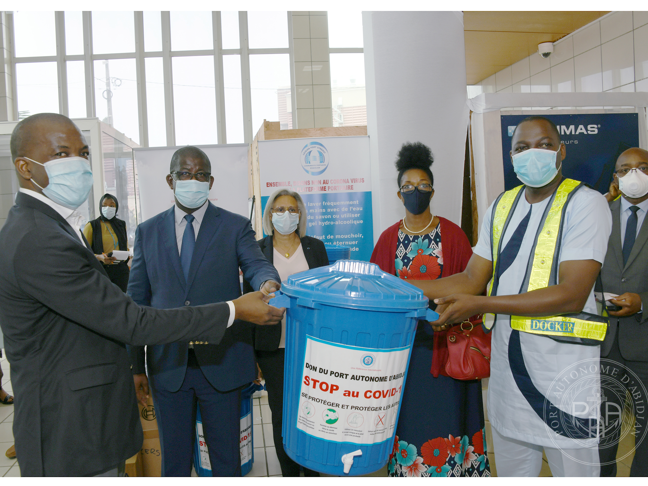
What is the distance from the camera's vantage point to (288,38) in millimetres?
8781

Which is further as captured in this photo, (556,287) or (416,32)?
(416,32)

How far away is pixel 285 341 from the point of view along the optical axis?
1.95m

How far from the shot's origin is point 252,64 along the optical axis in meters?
8.74

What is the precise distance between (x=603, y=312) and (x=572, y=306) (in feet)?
0.59

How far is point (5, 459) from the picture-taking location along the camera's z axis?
2.96 metres

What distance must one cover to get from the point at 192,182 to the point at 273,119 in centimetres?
718

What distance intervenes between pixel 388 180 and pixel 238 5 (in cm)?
167

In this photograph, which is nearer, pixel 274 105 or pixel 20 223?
pixel 20 223

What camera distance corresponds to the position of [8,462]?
291cm

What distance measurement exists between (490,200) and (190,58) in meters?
7.38

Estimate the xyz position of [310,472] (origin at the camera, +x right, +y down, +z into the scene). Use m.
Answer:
(-0.07, 1.25, 2.44)

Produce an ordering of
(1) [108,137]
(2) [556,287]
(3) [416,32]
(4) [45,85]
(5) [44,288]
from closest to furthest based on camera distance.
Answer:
(5) [44,288] < (2) [556,287] < (3) [416,32] < (1) [108,137] < (4) [45,85]

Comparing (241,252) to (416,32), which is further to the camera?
(416,32)

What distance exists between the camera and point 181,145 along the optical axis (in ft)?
25.6

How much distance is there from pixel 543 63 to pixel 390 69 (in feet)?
10.3

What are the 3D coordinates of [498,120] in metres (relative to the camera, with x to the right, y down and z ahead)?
(1.26, -0.89, 3.23)

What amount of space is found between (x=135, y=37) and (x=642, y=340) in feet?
30.3

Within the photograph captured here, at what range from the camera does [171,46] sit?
859 centimetres

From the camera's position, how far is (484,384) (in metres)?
3.97

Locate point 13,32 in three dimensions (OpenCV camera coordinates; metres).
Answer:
(-5.77, -3.91, 8.32)

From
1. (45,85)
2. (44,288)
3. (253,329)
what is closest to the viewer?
(44,288)

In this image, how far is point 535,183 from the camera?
1.64 metres
